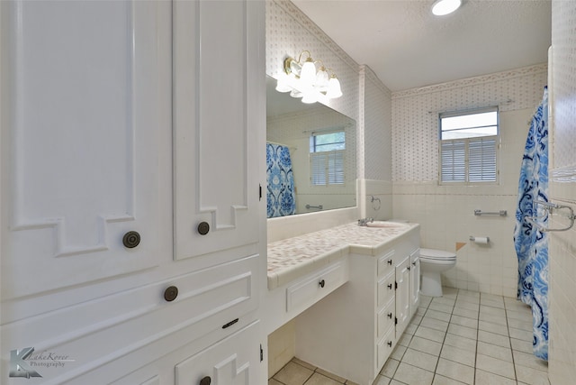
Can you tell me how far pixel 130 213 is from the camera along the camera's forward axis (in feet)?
1.90

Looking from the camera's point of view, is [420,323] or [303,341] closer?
[303,341]

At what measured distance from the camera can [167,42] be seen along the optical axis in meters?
0.65

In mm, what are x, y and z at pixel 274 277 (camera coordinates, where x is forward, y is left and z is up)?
(1022, 53, -319)

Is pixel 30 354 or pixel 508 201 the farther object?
pixel 508 201

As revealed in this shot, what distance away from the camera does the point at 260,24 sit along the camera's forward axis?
0.93 metres

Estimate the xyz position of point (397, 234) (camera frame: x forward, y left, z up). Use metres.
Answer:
(1.93, -0.78, -0.30)

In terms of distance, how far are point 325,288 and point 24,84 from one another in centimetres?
131

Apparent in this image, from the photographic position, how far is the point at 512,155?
113 inches

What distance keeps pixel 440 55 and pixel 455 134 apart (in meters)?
1.00

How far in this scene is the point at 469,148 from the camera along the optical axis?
306 centimetres

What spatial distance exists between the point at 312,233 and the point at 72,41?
5.82 feet

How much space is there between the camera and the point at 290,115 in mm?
1917

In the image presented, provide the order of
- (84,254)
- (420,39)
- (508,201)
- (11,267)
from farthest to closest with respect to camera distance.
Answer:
(508,201) → (420,39) → (84,254) → (11,267)

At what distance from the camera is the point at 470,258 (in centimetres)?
309

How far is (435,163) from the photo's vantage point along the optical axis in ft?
10.6

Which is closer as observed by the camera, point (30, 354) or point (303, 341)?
point (30, 354)

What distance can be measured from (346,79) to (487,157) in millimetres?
1815

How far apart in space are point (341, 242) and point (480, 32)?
2.07m

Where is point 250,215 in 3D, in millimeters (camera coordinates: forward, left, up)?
(875, 121, -73)

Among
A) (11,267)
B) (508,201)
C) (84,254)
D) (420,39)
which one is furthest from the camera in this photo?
(508,201)

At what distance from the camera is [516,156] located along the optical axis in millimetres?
2854

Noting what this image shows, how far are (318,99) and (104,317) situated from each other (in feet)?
6.33
